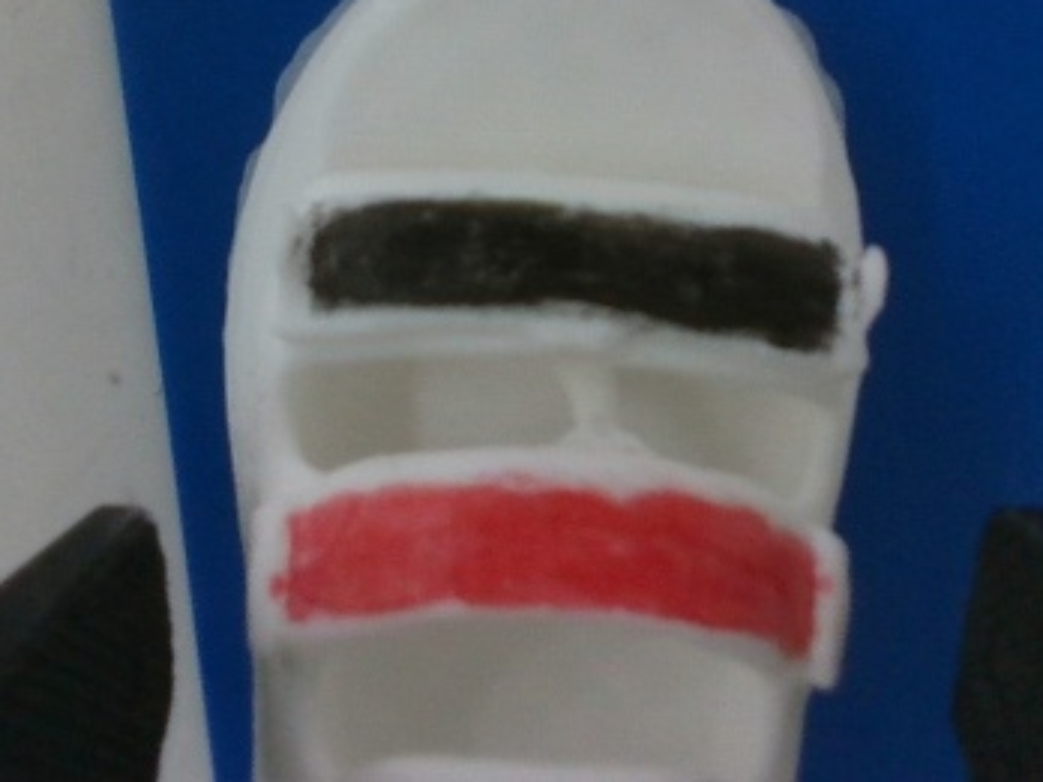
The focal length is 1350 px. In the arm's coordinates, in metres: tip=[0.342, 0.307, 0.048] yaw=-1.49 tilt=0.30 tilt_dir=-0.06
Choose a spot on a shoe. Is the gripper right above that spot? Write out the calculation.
Shoe: at (576, 615)
Where the gripper would land: (576, 601)
Offset right in the image ≈ -0.002 m
Offset up in the image ≈ 0.004 m
Image right, in the arm's axes = (cos(yaw), sin(yaw)) = (cos(-1.49), sin(-1.49)) = (0.081, -0.997)
Image up, in the arm's axes = (-sin(yaw), cos(yaw)) = (0.997, 0.081)
Move = offset right × image right + offset up × image up = -0.002 × (0.081, -0.997) + 0.004 × (0.997, 0.081) = (0.004, 0.002) m
New position = tip + move = (0.342, 0.307) + (0.004, 0.002) = (0.346, 0.309) m
Distance to move = √(0.004² + 0.002²) = 0.004 m
Lined up (within 0.02 m)? 0.004 < 0.02, so yes
